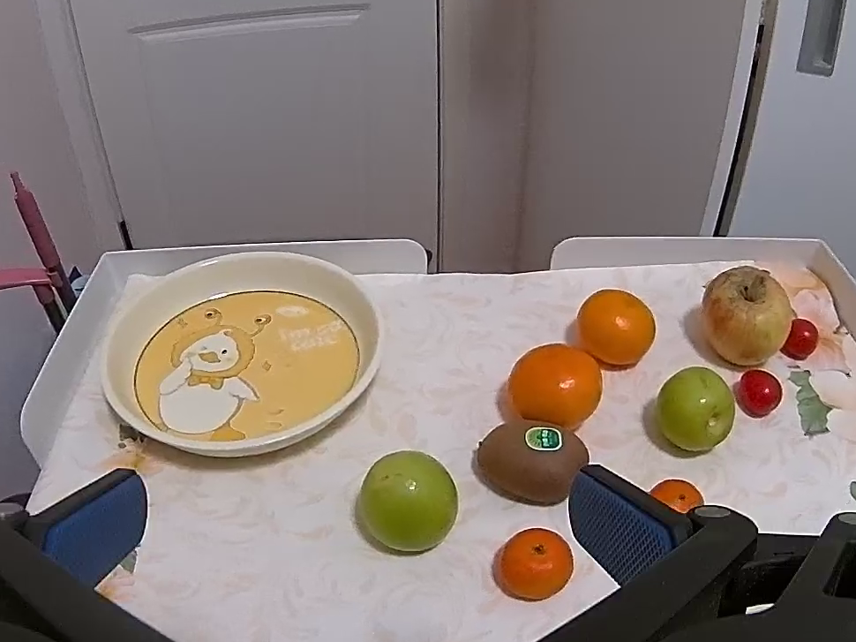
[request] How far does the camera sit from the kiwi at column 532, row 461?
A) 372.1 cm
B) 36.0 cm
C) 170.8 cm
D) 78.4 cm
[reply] B
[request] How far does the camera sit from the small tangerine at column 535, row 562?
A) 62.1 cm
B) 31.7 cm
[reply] B
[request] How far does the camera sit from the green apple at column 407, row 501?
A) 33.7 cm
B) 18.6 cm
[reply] A
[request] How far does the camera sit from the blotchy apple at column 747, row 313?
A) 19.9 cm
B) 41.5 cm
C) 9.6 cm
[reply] B
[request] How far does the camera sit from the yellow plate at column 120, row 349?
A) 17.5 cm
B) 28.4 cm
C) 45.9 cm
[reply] C
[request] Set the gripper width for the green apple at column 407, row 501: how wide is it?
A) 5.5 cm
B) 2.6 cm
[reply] A
